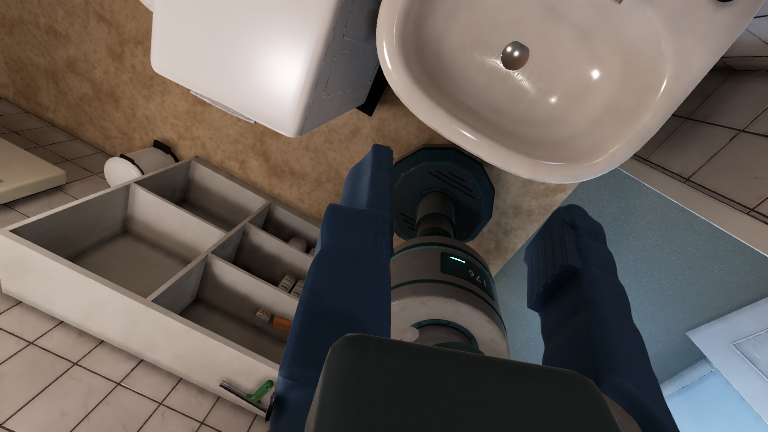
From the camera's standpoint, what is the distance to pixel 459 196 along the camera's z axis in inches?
55.23

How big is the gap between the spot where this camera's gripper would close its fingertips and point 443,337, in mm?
559

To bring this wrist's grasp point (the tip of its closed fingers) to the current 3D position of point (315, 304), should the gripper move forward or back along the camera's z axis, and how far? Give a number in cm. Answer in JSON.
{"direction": "back", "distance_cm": 8.5}

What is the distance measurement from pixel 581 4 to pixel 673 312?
6.160ft

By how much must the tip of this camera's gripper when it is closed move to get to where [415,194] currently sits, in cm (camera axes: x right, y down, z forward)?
(14.4, -8.0, 128.3)

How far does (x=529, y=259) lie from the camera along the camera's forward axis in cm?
14.7

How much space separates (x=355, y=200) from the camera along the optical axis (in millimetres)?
110

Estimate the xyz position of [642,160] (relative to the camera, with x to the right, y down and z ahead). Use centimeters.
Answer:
(86.5, -18.6, 104.5)

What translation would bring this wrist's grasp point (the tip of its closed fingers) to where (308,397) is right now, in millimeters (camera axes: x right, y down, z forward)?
(-14, 49, -96)

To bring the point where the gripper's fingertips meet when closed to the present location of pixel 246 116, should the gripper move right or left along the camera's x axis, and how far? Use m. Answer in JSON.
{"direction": "left", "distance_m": 0.337}

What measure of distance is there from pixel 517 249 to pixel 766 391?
1157 mm

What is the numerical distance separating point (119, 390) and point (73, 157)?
138.6 centimetres

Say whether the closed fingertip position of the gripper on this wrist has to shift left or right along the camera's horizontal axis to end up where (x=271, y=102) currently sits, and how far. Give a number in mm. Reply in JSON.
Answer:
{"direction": "left", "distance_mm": 265}

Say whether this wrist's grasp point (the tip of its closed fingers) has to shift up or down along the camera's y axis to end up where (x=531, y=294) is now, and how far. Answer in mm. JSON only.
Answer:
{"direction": "down", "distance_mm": 50}

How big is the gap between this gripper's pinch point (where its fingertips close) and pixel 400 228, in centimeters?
137.8

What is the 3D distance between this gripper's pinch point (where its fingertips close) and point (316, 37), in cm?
63.6

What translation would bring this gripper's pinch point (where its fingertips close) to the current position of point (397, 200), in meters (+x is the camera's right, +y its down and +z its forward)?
(0.062, -0.054, 1.310)

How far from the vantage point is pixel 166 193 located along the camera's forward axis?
1.647 m

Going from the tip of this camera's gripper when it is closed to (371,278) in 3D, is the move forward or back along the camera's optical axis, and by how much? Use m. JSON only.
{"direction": "back", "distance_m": 0.076}

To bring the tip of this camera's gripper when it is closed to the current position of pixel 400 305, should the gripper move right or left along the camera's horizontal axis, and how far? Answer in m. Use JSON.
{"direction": "right", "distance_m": 0.034}
